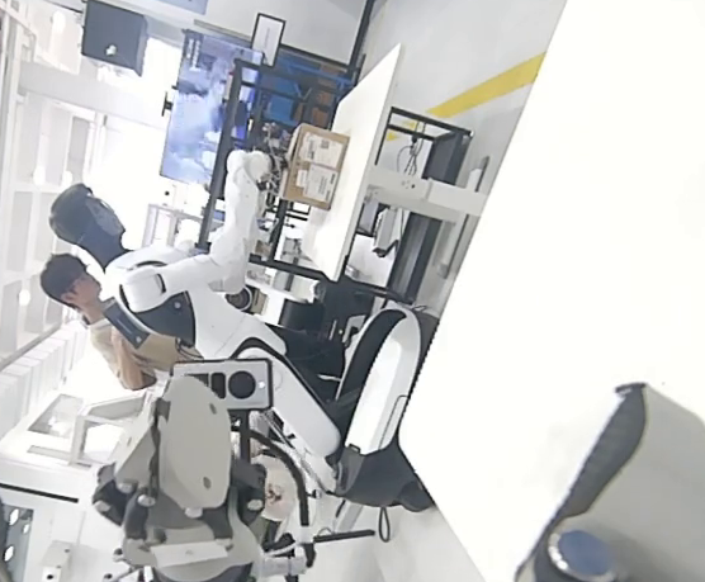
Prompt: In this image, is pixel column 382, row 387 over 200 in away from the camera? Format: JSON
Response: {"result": false}

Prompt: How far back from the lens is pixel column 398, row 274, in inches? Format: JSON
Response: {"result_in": 104.1}

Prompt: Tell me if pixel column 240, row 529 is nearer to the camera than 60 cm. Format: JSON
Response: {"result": true}

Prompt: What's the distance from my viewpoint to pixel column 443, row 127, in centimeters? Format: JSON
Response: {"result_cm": 229.2}

